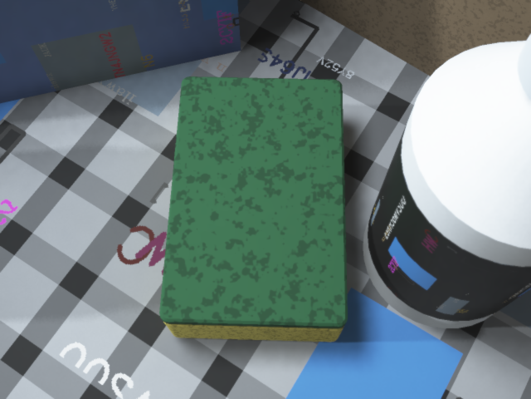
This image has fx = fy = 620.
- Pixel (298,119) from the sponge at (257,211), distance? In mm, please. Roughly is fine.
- 45 millimeters.
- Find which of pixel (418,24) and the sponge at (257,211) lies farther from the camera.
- Pixel (418,24).
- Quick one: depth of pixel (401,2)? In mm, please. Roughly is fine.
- 286 millimeters.
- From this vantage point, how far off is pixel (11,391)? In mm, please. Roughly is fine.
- 254 millimeters.
